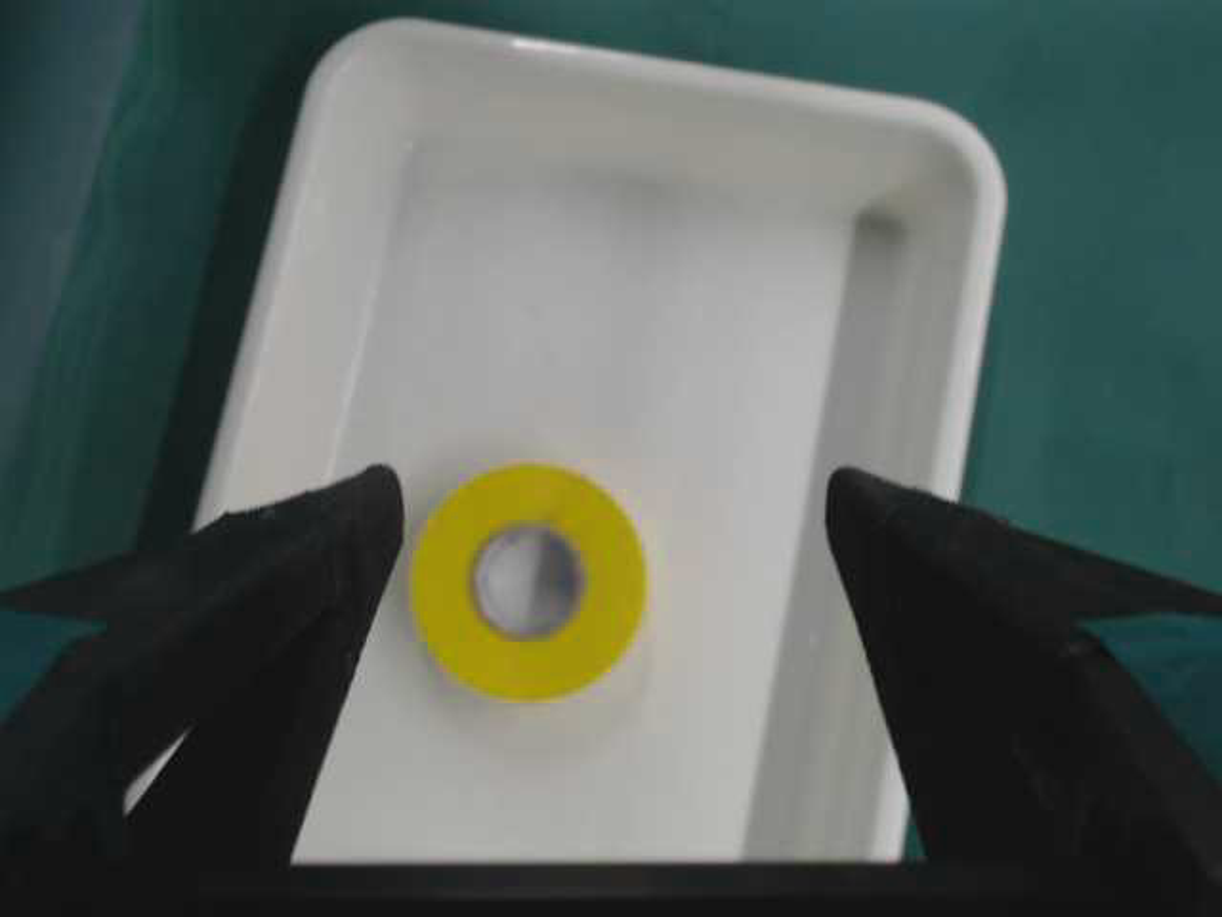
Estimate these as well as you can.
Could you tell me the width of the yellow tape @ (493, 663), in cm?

The estimated width of the yellow tape @ (493, 663) is 7.5 centimeters.

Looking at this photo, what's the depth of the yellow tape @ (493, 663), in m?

In camera coordinates, the yellow tape @ (493, 663) has a depth of 0.389 meters.

